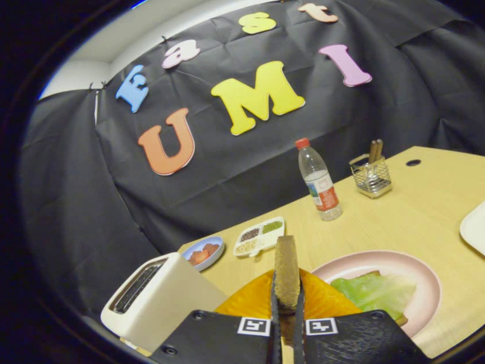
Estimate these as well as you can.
| foreground pick, the small blue bowl at x=203, y=252 vs the wooden table at x=426, y=206 | The wooden table. |
| est. distance the pink plate at x=426, y=280 to the small blue bowl at x=203, y=252 | 0.589 m. |
| estimated 3D distance, the wooden table at x=426, y=206 to the orange tray at x=317, y=302 | 0.365 m. |
| depth offset the spot at x=379, y=104 relative to the orange tray at x=317, y=302 | 0.559 m. |
| nearer of the spot at x=146, y=148 and the spot at x=181, y=304 | The spot at x=181, y=304. |
| the pink plate at x=426, y=280 distance from viewpoint | 0.097 m. |
| the spot at x=364, y=192 distance from lens | 0.419 m. |
| point-to-point distance the spot at x=206, y=70–the spot at x=351, y=185 | 0.915 m. |
